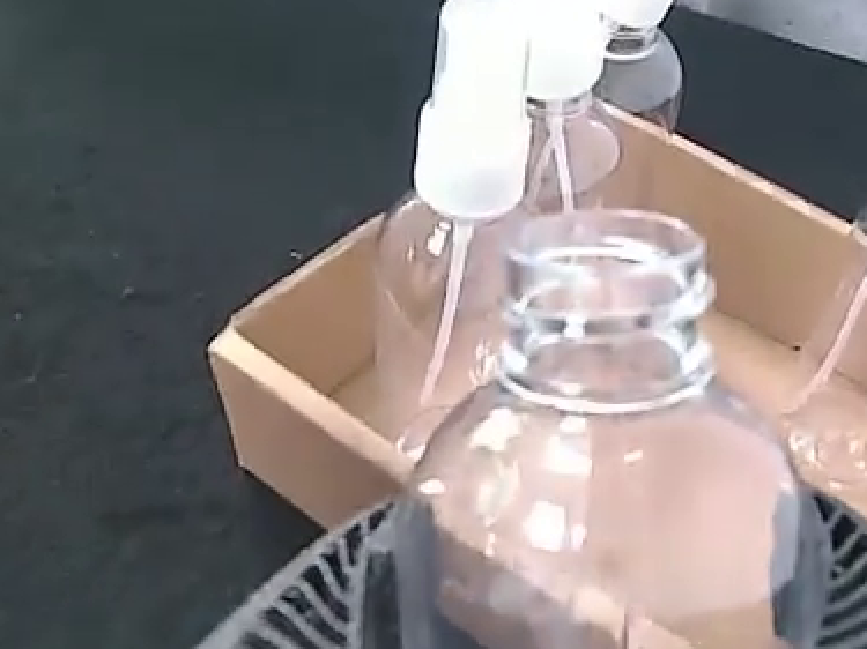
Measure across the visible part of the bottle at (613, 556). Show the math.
Physical span: about 4.4 cm
Endpoints: (396, 556), (824, 556)
Span in the image = 824 - 396 = 428 px
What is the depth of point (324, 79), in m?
0.40
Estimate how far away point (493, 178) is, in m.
0.21
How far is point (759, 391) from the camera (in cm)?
31.4
